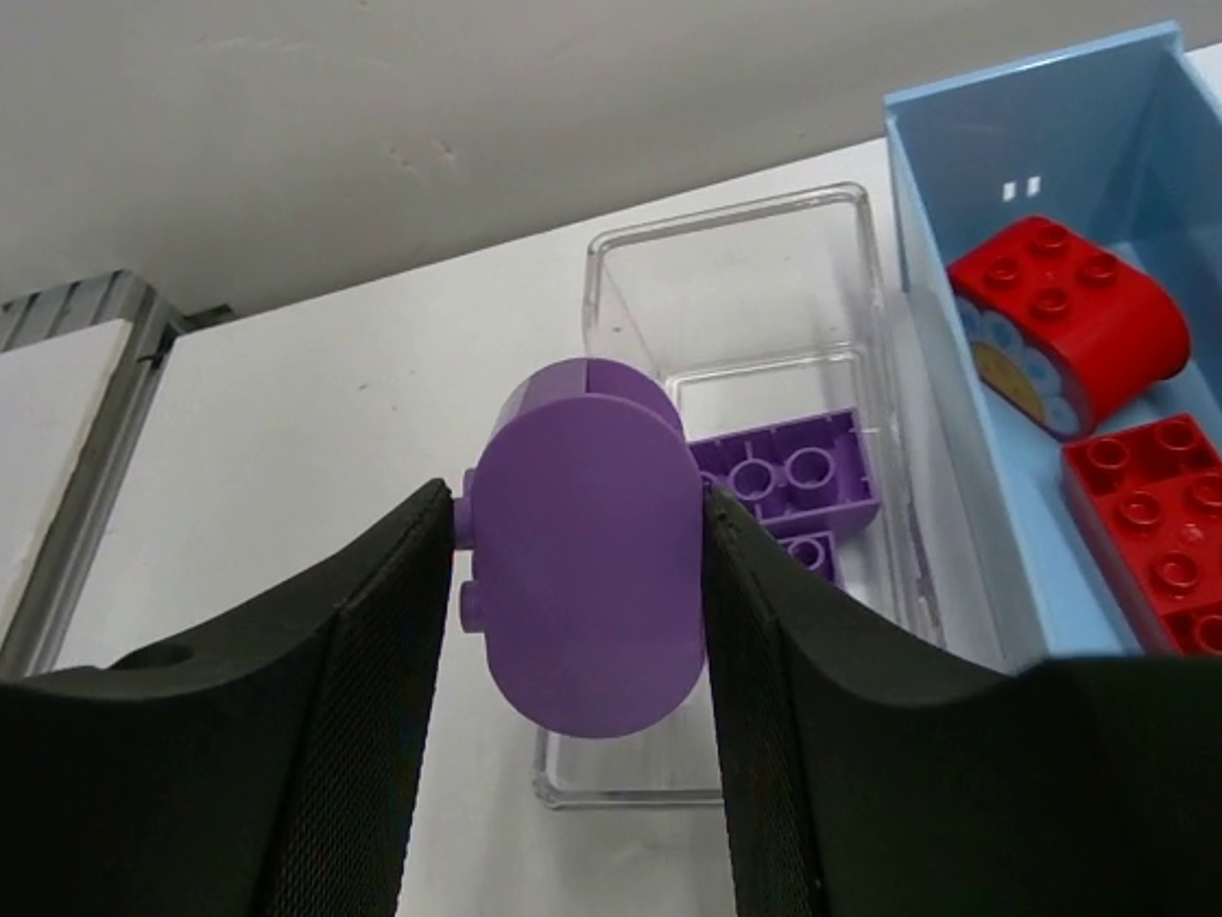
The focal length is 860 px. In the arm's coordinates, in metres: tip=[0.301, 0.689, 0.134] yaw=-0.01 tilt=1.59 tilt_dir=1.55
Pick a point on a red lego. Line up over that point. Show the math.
Red lego: pixel (1072, 330)
Spot straight below the gripper: (577, 505)
Gap right in the image ~ 0.107 m
Gap up in the image ~ 0.069 m
Image right, in the arm's axes = (cos(yaw), sin(yaw)) = (cos(-0.01), sin(-0.01)) = (1.000, -0.010)
Image up, in the arm's axes = (-sin(yaw), cos(yaw)) = (0.010, 1.000)
Move = gap right * image right + gap up * image up = 0.107 * (1.000, -0.010) + 0.069 * (0.010, 1.000) = (0.108, 0.068) m
Goal = tip + move = (0.301, 0.689) + (0.108, 0.068) = (0.409, 0.757) m
Length of the move = sqrt(0.108**2 + 0.068**2) = 0.128 m
Already lined up (within 0.02 m)? 0.128 >= 0.02, so no
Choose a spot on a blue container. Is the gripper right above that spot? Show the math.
Blue container: pixel (1105, 136)
Spot straight below the gripper: (577, 505)
Gap right in the image ~ 0.136 m
Gap up in the image ~ 0.131 m
Image right, in the arm's axes = (cos(yaw), sin(yaw)) = (cos(-0.01), sin(-0.01)) = (1.000, -0.010)
Image up, in the arm's axes = (-sin(yaw), cos(yaw)) = (0.010, 1.000)
Move = gap right * image right + gap up * image up = 0.136 * (1.000, -0.010) + 0.131 * (0.010, 1.000) = (0.137, 0.130) m
Goal = tip + move = (0.301, 0.689) + (0.137, 0.130) = (0.438, 0.819) m
Length of the move = sqrt(0.137**2 + 0.130**2) = 0.189 m
Lined up (within 0.02 m)? 0.189 >= 0.02, so no
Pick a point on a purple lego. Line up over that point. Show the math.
Purple lego: pixel (799, 472)
Spot straight below the gripper: (577, 505)
Gap right in the image ~ 0.034 m
Gap up in the image ~ 0.052 m
Image right, in the arm's axes = (cos(yaw), sin(yaw)) = (cos(-0.01), sin(-0.01)) = (1.000, -0.010)
Image up, in the arm's axes = (-sin(yaw), cos(yaw)) = (0.010, 1.000)
Move = gap right * image right + gap up * image up = 0.034 * (1.000, -0.010) + 0.052 * (0.010, 1.000) = (0.035, 0.052) m
Goal = tip + move = (0.301, 0.689) + (0.035, 0.052) = (0.336, 0.741) m
Length of the move = sqrt(0.035**2 + 0.052**2) = 0.063 m
Already lined up (within 0.02 m)? 0.063 >= 0.02, so no
